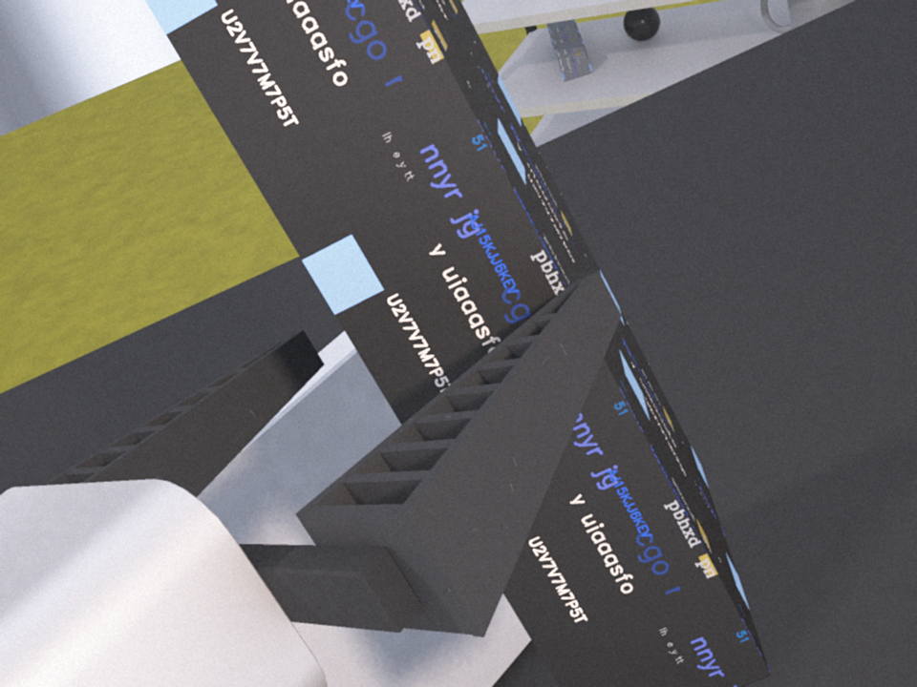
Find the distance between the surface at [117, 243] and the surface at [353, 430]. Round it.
approximately 3.14 metres

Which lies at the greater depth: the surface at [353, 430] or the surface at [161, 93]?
the surface at [161, 93]

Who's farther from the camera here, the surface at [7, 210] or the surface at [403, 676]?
the surface at [7, 210]

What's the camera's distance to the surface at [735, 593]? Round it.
approximately 0.25 metres

